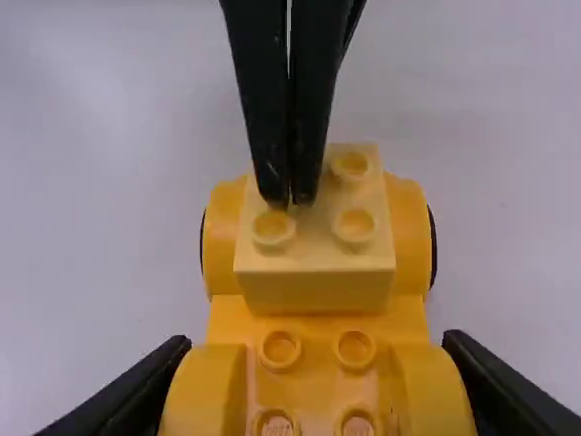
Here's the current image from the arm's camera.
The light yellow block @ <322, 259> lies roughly 30 millimeters from the fingertips.
